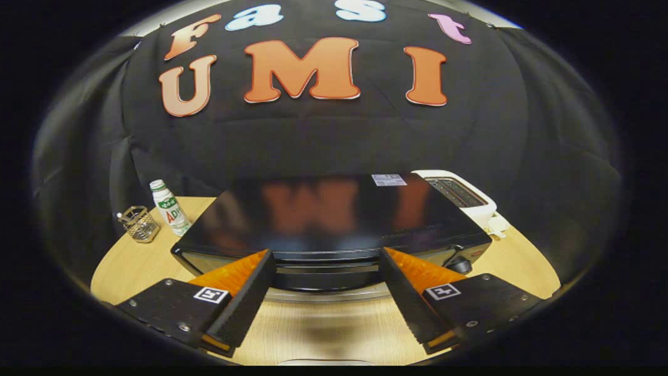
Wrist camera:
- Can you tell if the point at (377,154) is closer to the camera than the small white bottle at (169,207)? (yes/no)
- No.
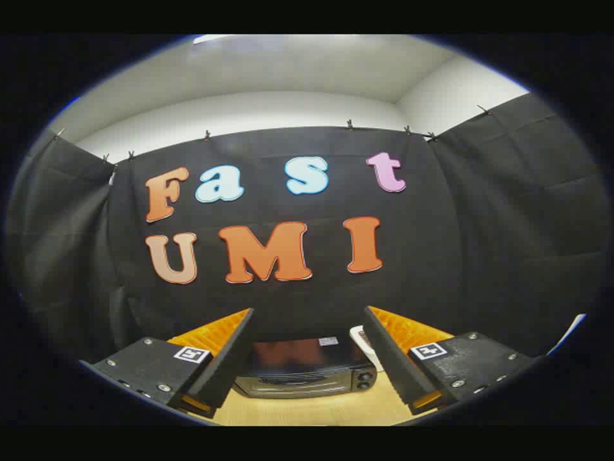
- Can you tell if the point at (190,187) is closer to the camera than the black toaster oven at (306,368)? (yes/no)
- No.
